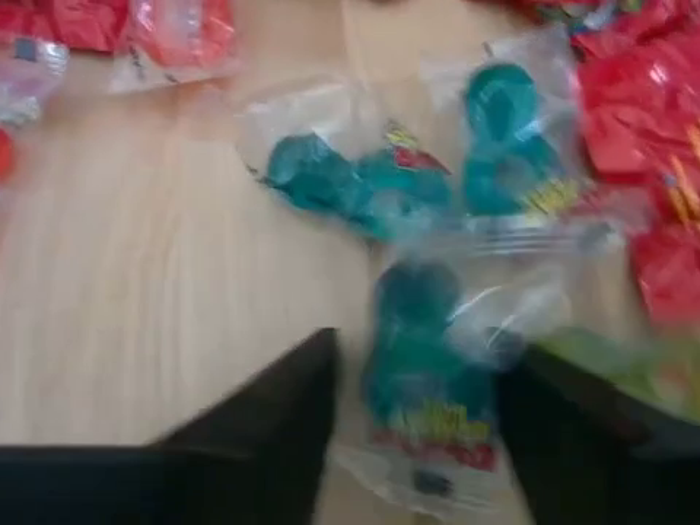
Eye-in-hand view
Prompt: Who's farther from the camera here, the surface at (29, 409) or the surface at (556, 463)?
Response: surface at (29, 409)

Prompt: Who is nearer to the camera, the surface at (400, 234) or the surface at (94, 57)?
Response: surface at (400, 234)

Prompt: Distance of the surface at (136, 229) from the lens in centimeters? Leave out the unit.
Response: 12.2

Prompt: How far apart are the surface at (94, 57) and the surface at (29, 409) in real space, point to point in centimeters? Leave out the unit.
Response: 9.4

Prompt: How far into the scene is the surface at (403, 107), counting from the camera in centimeters? Leave out the unit.
Response: 12.6

